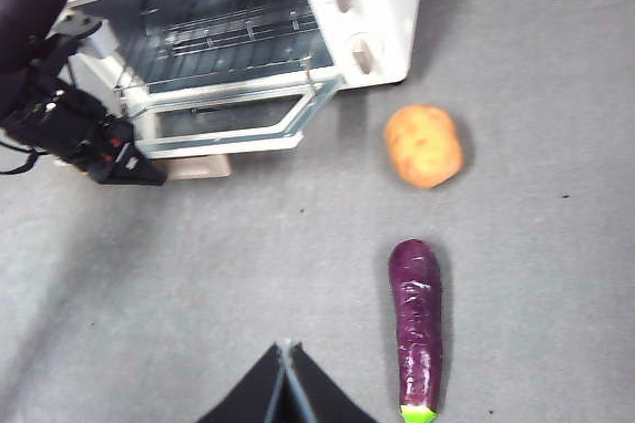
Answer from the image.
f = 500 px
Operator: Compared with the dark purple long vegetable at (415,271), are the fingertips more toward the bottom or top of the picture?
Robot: bottom
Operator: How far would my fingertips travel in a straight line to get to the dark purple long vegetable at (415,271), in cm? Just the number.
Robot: 30
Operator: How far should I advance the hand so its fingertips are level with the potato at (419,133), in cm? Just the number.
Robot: 35
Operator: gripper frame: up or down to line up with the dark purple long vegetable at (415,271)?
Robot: down
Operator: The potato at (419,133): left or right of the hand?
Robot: right
